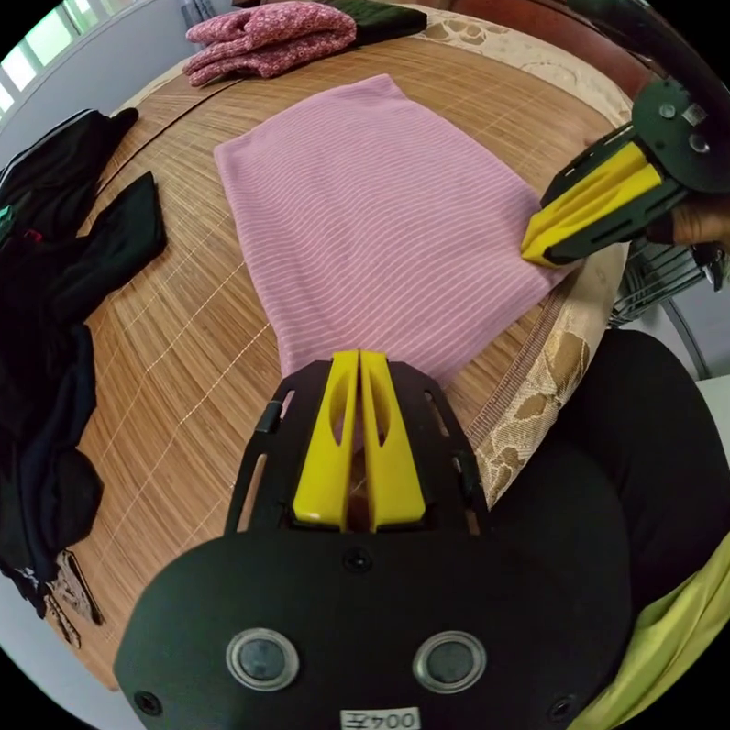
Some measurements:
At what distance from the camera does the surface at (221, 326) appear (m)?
It's roughly 0.256 m from the lens.
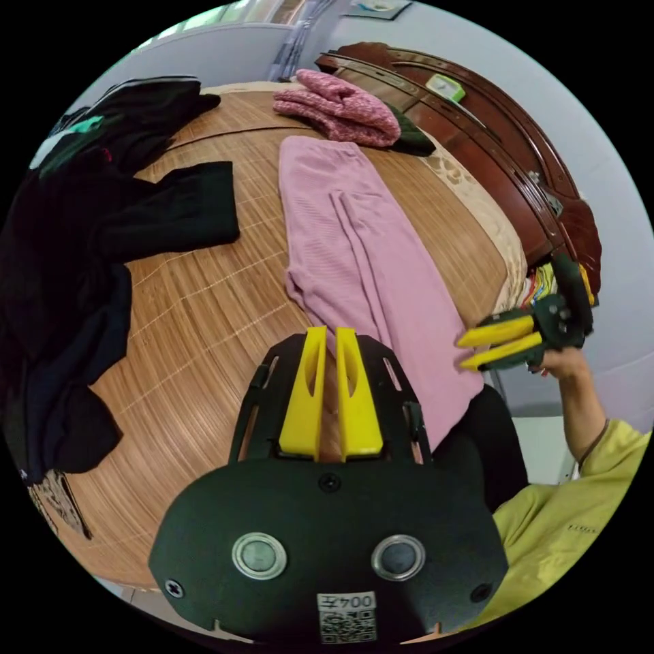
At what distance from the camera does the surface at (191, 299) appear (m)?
It's roughly 0.239 m from the lens.
